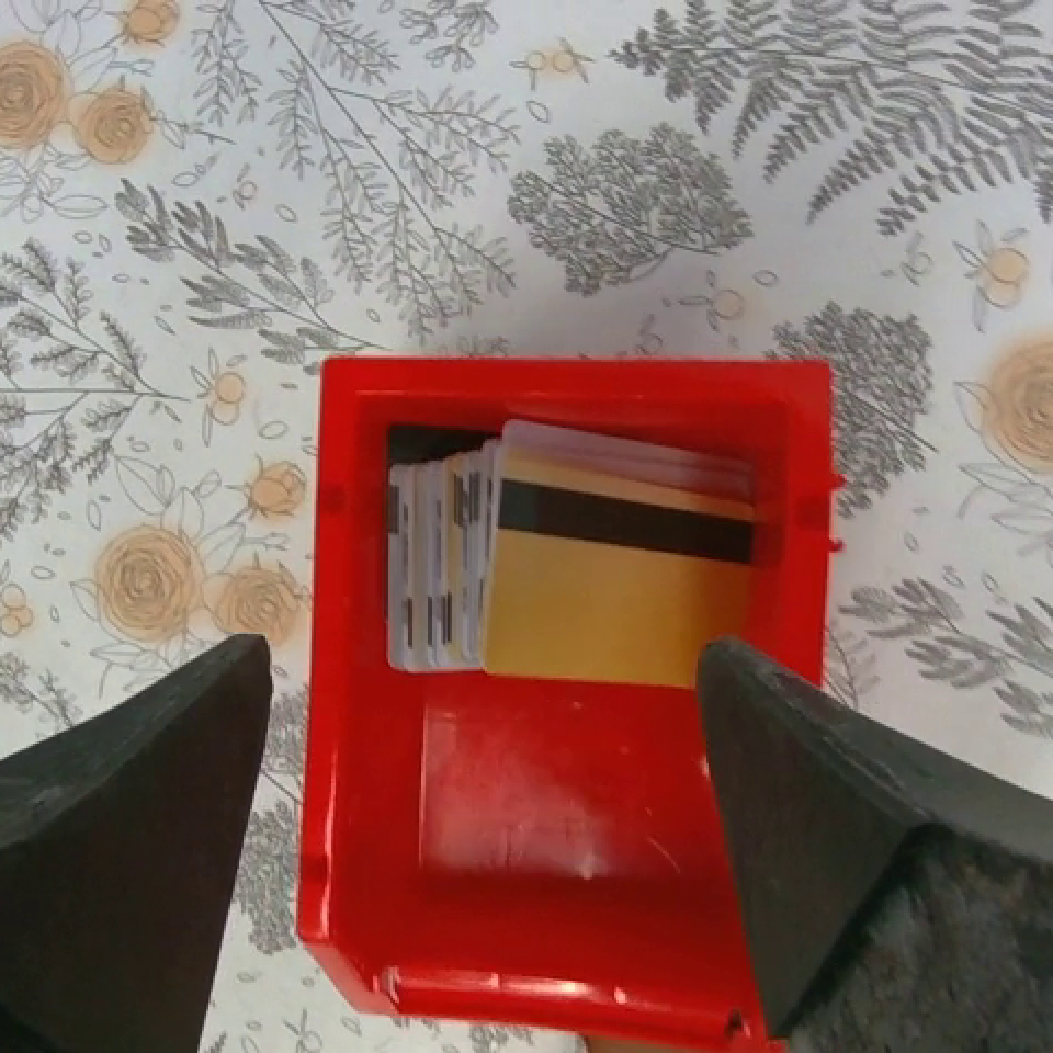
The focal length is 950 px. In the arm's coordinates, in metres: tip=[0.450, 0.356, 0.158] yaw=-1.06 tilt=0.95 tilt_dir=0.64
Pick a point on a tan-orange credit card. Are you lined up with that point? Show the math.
Tan-orange credit card: at (617, 586)
Where the gripper would land if it went straight down: (550, 631)
Gap right in the image ≈ 0.017 m
Gap up in the image ≈ 0.011 m
Image right, in the arm's axes = (cos(yaw), sin(yaw)) = (cos(-1.06), sin(-1.06)) = (0.489, -0.872)
Image up, in the arm's axes = (-sin(yaw), cos(yaw)) = (0.872, 0.489)
Move = gap right × image right + gap up × image up = 0.017 × (0.489, -0.872) + 0.011 × (0.872, 0.489) = (0.018, -0.009) m
Goal = tip + move = (0.450, 0.356) + (0.018, -0.009) = (0.468, 0.347) m
Distance to move = √(0.018² + (-0.009)²) = 0.02012 m
Lined up (within 0.02 m)? 0.02012 ≥ 0.02, so no
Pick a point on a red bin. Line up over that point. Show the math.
Red bin: at (514, 867)
Where the gripper would land if it went straight down: (550, 631)
Gap right in the image ≈ -0.019 m
Gap up in the image ≈ -0.077 m
Image right, in the arm's axes = (cos(yaw), sin(yaw)) = (cos(-1.06), sin(-1.06)) = (0.489, -0.872)
Image up, in the arm's axes = (-sin(yaw), cos(yaw)) = (0.872, 0.489)
Move = gap right × image right + gap up × image up = -0.019 × (0.489, -0.872) + (-0.077) × (0.872, 0.489) = (-0.076, -0.021) m
Goal = tip + move = (0.450, 0.356) + (-0.076, -0.021) = (0.374, 0.335) m
Distance to move = √((-0.076)² + (-0.021)²) = 0.079 m
Lined up before moving (within 0.02 m)? 0.079 ≥ 0.02, so no
